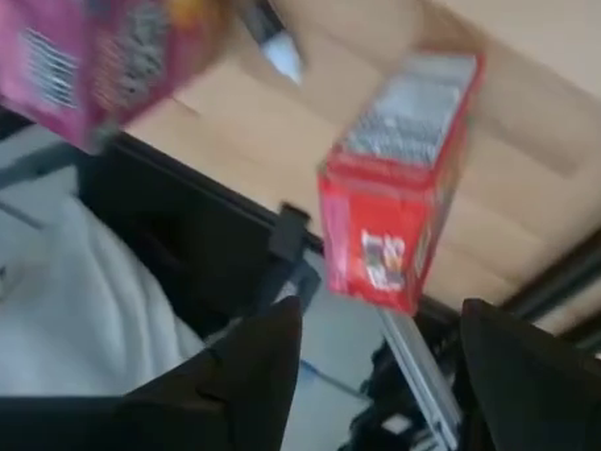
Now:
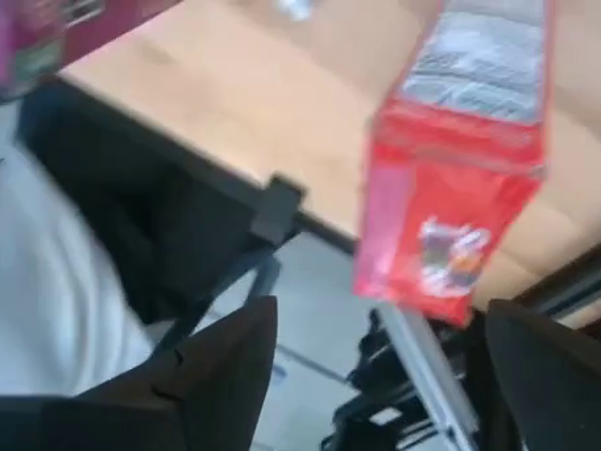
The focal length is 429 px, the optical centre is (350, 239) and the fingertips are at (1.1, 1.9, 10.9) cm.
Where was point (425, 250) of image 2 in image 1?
[365, 255]
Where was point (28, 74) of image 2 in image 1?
[98, 140]
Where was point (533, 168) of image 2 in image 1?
[428, 195]
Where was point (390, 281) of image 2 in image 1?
[349, 279]
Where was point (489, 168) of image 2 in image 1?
[400, 195]
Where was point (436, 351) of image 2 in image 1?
[427, 354]
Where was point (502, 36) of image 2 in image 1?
[429, 97]
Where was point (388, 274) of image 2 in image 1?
[346, 274]
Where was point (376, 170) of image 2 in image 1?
[324, 200]
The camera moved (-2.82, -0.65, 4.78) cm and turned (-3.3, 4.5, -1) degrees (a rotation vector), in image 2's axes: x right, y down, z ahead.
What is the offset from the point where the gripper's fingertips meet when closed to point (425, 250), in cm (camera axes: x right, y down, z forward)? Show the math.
In image 1: (365, 255)
Lens distortion: small
With the camera's turn undone = (365, 255) rotated by (3.3, -4.5, 1) degrees = (331, 230)
Parallax in x = 331 - 425 = -94 px
Pixels from centre = 331 - 350 = -19 px
Depth = (focal length * move right - pixels from centre * move ahead) / parallax = (429 * (-2.82) - (-19) * 4.78) / (-94) = (-1209.78 - (-90.82)) / (-94) = -1118.96 / (-94) = 11.9 cm
Right of the camera = (x - centre x) * depth / focal length = (425 - 350) * 11.9 / 429 = 2.1 cm
Down from the camera = (y - centre y) * depth / focal length = (250 - 239) * 11.9 / 429 = 0.3 cm
From the fingertips = (right, down, depth) - fingertips = (2.1, 0.3, 11.9) - (1.1, 1.9, 10.9) = (1.0, -1.6, 1.0) cm
If I closed now, would that point be between the fingertips? maybe
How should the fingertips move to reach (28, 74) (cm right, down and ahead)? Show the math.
In image 1: (98, 140)
Lens distortion: small
With the camera's turn undone = (98, 140) rotated by (3.3, -4.5, 1) degrees = (48, 103)
Parallax in y = 103 - 74 = 29 px
Pixels from centre = 103 - 239 = -136 px
Depth = (focal length * move down - pixels from centre * move ahead) / parallax = (429 * (-0.65) - (-136) * 4.78) / 29 = (-278.85 - (-650.08)) / 29 = 371.23 / 29 = 12.8 cm
Right of the camera = (x - centre x) * depth / focal length = (28 - 350) * 12.8 / 429 = -9.6 cm
Down from the camera = (y - centre y) * depth / focal length = (74 - 239) * 12.8 / 429 = -4.9 cm
From the fingertips = (right, down, depth) - fingertips = (-9.6, -4.9, 12.8) - (1.1, 1.9, 10.9) = (-10.7, -6.8, 1.9) cm
If I closed now, would that point be between the fingertips? no
